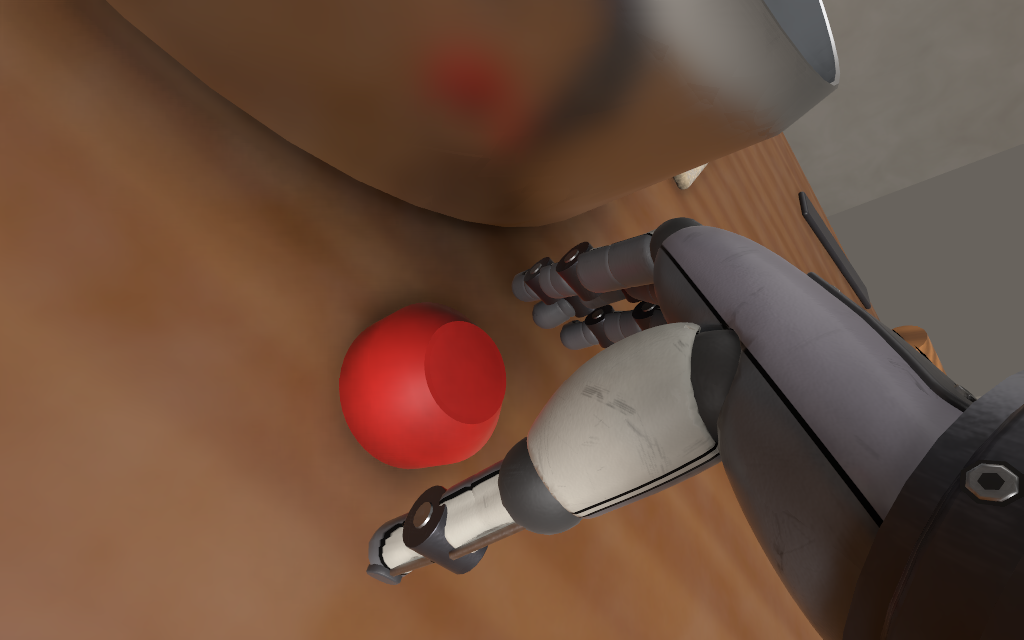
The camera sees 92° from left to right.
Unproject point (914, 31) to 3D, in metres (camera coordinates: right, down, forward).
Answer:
(2.940, -2.107, 3.648)

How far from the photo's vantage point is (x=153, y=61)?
0.502 feet

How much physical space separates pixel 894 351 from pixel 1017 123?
215.94 inches

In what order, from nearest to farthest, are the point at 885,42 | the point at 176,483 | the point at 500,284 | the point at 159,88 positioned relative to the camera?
the point at 176,483, the point at 159,88, the point at 500,284, the point at 885,42

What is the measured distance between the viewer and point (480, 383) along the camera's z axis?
164 millimetres

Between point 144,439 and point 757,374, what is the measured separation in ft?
0.460

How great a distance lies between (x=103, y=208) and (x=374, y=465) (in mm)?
106

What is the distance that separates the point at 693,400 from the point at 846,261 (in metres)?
0.957

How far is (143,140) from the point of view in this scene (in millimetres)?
145

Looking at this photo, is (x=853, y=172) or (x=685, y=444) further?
(x=853, y=172)

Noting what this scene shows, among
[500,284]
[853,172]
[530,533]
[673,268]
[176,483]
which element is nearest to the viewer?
[673,268]

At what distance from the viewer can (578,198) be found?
0.198 metres

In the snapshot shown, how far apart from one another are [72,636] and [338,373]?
8.6 cm

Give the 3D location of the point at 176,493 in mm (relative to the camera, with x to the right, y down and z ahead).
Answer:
(-85, 44, 127)

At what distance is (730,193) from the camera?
1.738ft

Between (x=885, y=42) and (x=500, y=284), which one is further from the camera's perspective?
(x=885, y=42)

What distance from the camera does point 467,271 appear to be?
0.222m

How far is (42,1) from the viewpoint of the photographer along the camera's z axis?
137mm

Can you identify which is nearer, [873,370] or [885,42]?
[873,370]

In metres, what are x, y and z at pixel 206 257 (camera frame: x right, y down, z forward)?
(-0.090, -0.018, 0.148)

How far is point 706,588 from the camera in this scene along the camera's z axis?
0.285 meters

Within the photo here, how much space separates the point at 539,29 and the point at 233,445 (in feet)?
0.435

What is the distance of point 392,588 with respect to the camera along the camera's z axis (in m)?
0.159
